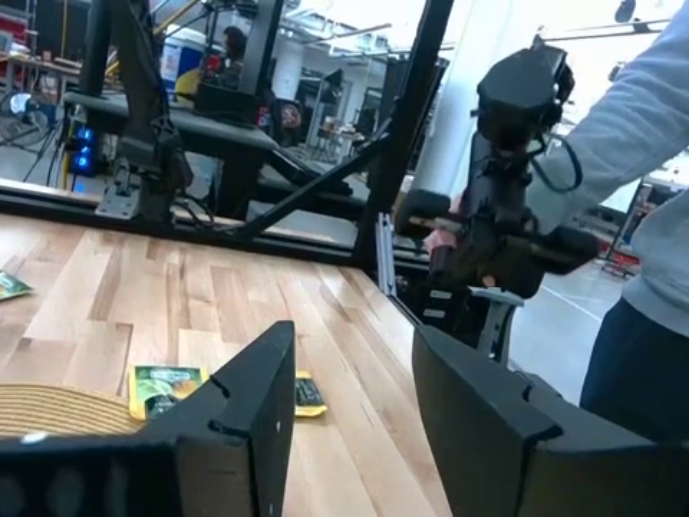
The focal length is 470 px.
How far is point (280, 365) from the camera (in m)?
0.082
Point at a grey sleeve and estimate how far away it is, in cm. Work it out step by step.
Pixel: (661, 105)
Endpoints: (616, 82), (684, 147)
Size in pixels = √((684 − 616)² + (147 − 82)²) = 94 px
Physical size ≈ 9.5 cm
Distance from the camera = focal length × physical size / size in pixels = 470 × 9.5 / 94 = 47.5 cm
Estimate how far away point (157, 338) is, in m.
0.469
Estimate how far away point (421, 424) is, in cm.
44.9
